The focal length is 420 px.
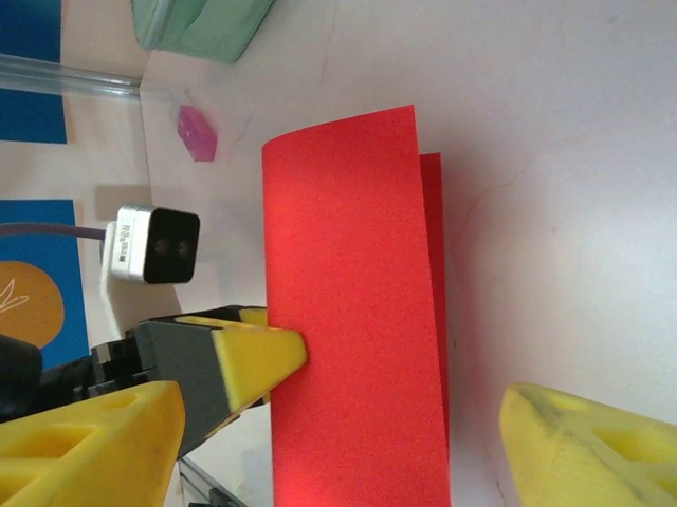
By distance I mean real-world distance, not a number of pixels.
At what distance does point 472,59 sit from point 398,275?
11.5 cm

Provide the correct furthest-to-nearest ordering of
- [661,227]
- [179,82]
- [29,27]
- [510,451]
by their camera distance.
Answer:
[29,27]
[179,82]
[661,227]
[510,451]

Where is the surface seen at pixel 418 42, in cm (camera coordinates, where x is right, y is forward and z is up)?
(4.5, 22.6, 11.6)

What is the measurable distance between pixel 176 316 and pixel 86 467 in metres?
0.16

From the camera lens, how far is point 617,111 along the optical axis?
0.15 metres

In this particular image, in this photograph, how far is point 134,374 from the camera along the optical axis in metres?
0.20

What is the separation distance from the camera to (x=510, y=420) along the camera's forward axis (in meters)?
0.09

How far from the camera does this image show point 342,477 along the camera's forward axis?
0.575 feet

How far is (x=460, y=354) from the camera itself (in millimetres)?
220

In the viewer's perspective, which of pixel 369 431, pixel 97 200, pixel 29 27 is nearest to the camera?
pixel 369 431

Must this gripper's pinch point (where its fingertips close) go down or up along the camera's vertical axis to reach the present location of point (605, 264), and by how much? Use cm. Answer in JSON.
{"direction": "up", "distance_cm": 2.9}

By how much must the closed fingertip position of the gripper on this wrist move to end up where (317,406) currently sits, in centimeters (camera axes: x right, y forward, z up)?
(-1.0, 8.9, -3.4)

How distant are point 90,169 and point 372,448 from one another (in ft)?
2.70

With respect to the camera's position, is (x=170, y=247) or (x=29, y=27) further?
(x=29, y=27)

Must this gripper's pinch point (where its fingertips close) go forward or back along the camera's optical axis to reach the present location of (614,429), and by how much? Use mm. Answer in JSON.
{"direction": "back", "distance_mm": 24}

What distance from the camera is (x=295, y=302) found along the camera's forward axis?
0.19 meters

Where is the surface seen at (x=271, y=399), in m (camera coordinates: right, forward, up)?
(-0.031, 0.196, -0.069)

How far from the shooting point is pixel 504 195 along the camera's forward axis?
19.2cm

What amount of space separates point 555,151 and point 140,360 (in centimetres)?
21.5

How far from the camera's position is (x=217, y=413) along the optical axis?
0.17 m

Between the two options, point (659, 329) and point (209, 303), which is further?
point (209, 303)

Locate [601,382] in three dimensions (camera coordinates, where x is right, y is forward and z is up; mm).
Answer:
(105, 163, -51)

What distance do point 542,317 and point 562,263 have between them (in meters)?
0.03

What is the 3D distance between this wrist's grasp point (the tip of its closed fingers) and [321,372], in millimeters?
92

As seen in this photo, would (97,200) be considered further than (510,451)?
Yes

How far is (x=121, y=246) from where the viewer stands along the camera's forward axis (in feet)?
0.71

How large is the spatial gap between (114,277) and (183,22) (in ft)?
0.80
